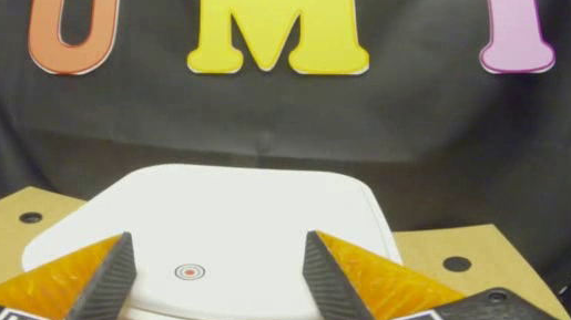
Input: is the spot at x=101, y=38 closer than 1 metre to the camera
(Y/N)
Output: Y
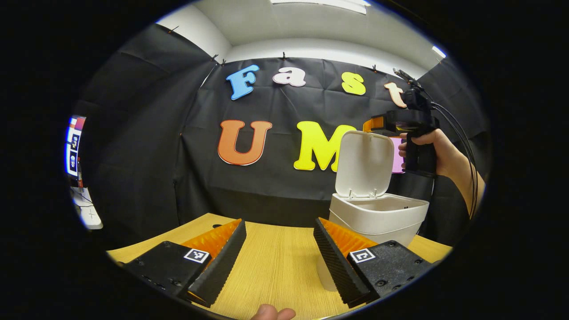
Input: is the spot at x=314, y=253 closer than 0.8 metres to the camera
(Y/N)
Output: Y
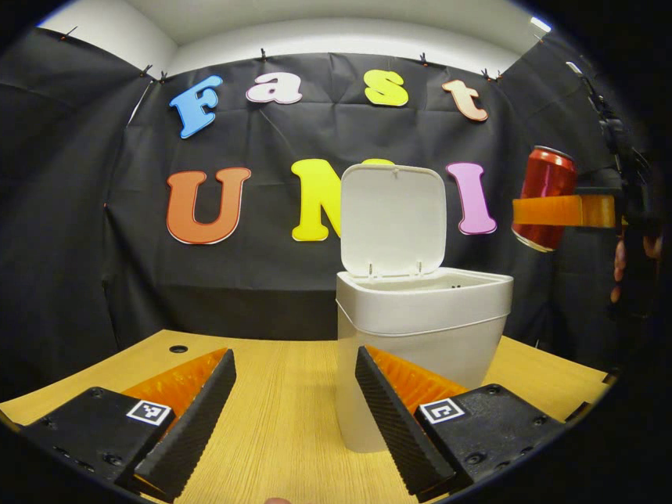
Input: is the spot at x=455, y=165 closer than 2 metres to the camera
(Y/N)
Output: Y
